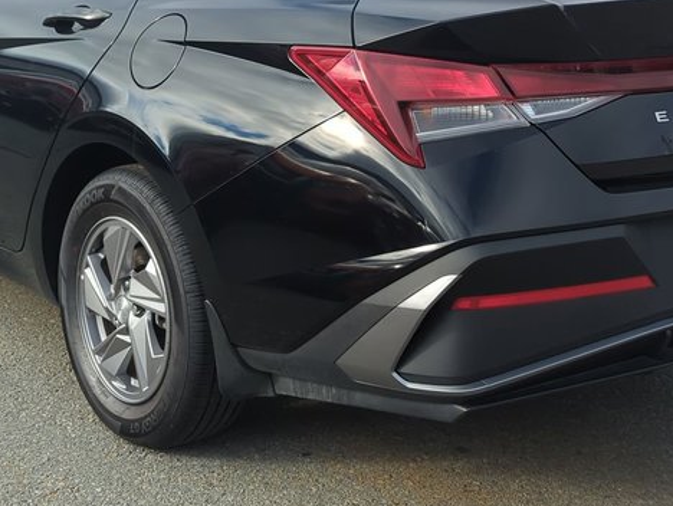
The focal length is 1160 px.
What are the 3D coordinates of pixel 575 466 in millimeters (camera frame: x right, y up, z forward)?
(587, -520, 2914)

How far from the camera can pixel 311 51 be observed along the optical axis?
7.78 feet

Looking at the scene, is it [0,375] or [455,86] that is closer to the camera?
[455,86]

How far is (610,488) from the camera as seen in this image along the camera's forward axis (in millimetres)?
2806

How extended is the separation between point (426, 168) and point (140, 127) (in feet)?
2.62

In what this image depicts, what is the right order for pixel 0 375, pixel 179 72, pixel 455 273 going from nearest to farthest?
pixel 455 273 → pixel 179 72 → pixel 0 375

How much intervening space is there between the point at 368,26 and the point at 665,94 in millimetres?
636

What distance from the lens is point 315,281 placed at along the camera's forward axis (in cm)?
238

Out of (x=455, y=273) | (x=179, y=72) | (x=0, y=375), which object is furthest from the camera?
(x=0, y=375)

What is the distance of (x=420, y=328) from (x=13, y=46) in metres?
1.56

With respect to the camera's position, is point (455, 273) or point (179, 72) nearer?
point (455, 273)

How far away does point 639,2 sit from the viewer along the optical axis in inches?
91.6

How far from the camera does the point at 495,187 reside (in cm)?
220

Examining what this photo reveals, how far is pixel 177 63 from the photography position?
2663mm

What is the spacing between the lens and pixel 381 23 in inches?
90.4

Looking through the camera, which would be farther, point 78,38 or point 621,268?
point 78,38

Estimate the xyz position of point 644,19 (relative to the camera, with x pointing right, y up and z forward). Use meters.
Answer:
(0.63, 0.47, 2.33)

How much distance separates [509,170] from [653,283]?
41 cm

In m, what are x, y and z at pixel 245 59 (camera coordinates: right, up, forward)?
(-0.20, 0.42, 2.51)

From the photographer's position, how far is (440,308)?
7.36 ft

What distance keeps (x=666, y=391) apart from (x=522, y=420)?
0.49 metres

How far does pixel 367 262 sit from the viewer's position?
2289 millimetres

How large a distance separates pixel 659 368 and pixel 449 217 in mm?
624
